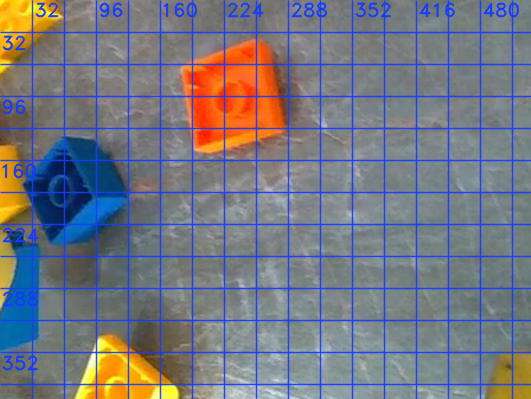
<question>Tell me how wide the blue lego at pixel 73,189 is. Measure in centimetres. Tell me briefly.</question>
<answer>3.8 cm</answer>
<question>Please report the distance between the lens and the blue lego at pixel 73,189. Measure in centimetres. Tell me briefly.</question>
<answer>Maybe 22.8 cm.</answer>
